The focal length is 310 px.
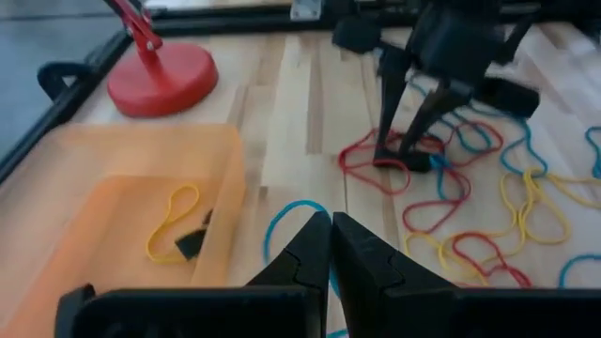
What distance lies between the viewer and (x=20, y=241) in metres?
0.259

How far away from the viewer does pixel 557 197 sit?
10.98 inches

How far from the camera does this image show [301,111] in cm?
38.0

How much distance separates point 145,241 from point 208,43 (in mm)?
359

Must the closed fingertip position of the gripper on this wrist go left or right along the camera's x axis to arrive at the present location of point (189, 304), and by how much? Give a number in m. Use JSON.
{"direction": "left", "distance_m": 0.023}

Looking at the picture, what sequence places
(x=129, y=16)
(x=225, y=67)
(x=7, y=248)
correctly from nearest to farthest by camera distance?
(x=7, y=248), (x=129, y=16), (x=225, y=67)

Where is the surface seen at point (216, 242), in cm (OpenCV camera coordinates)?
(-6.5, 5.3, 22.7)

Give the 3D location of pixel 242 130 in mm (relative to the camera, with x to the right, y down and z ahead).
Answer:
(-72, -49, 364)

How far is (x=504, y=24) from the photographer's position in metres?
0.482

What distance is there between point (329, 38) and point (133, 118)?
1.039 ft

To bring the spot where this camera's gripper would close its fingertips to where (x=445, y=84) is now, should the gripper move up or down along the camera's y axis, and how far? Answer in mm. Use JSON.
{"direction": "up", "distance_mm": 93}

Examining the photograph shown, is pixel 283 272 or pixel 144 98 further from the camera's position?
pixel 144 98

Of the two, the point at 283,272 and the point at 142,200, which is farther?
the point at 142,200

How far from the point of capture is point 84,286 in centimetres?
23.6

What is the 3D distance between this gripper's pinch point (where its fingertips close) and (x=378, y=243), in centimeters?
3.2

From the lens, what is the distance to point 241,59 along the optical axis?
0.466 m

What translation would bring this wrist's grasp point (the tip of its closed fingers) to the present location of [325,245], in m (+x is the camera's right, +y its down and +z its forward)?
(-0.004, 0.000, -0.032)

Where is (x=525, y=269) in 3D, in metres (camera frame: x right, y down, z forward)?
(0.177, 0.078, 0.240)

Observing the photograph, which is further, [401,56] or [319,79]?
[319,79]

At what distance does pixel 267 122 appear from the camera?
1.219 ft

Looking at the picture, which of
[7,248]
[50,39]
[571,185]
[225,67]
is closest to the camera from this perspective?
[7,248]

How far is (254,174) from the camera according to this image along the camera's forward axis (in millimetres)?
320

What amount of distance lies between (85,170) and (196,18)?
35.1 cm

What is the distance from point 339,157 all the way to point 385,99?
0.251 ft

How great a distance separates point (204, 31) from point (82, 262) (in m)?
0.407

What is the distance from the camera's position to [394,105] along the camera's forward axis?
11.42 inches
